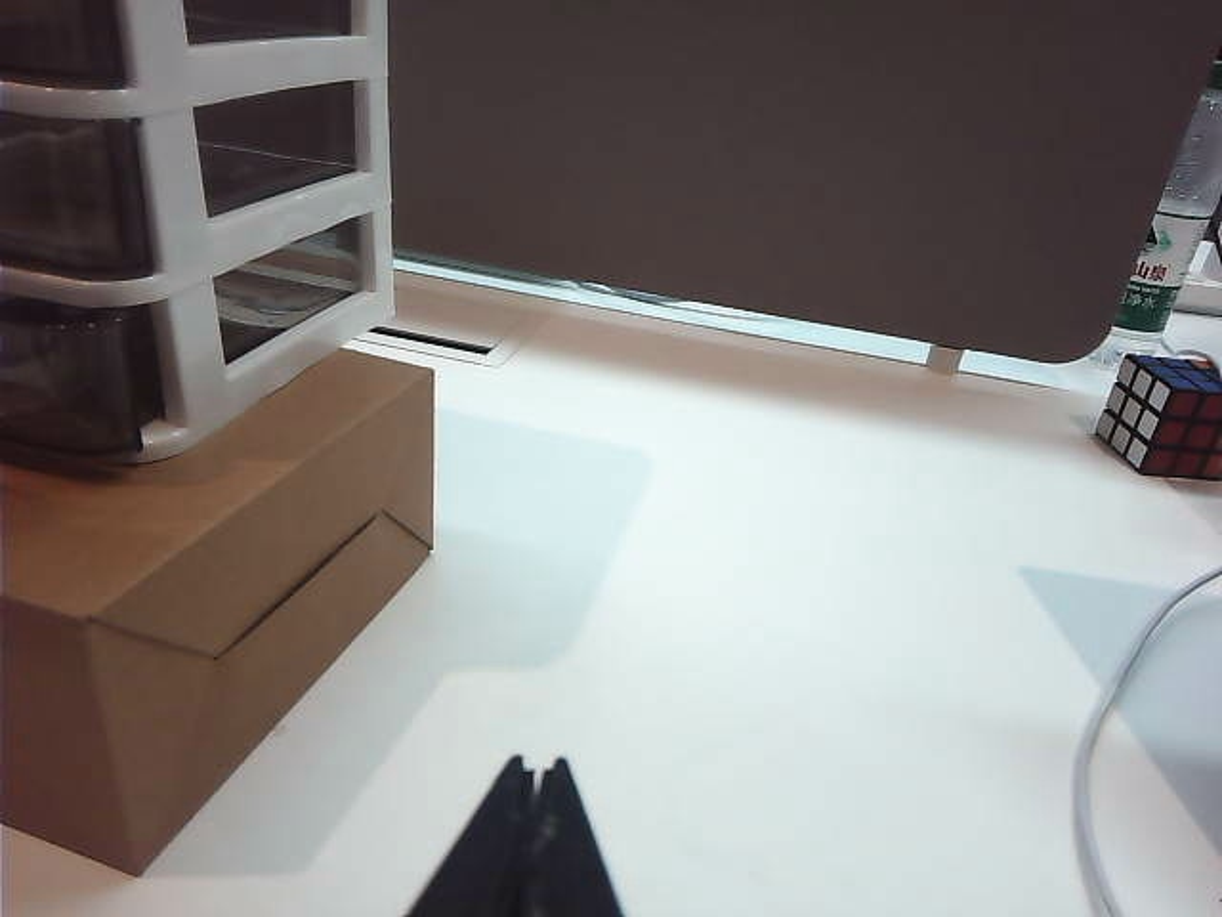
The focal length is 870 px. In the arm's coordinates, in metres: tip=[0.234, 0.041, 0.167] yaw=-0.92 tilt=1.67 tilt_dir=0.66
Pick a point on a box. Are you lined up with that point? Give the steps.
Box: pixel (191, 574)
Going straight down, the gripper lands: below the image
Gap right in the image: about -0.100 m
Gap up in the image: about 0.126 m
Image right, in the arm's axes = (cos(yaw), sin(yaw)) = (cos(-0.92), sin(-0.92)) = (0.606, -0.796)
Image up, in the arm's axes = (-sin(yaw), cos(yaw)) = (0.796, 0.606)
Move = gap right * image right + gap up * image up = -0.100 * (0.606, -0.796) + 0.126 * (0.796, 0.606) = (0.040, 0.156) m
New position = tip + move = (0.234, 0.041) + (0.040, 0.156) = (0.274, 0.197) m
Length of the move = sqrt(0.040^2 + 0.156^2) = 0.161 m
Lined up (within 0.02 m)? 0.161 >= 0.02, so no
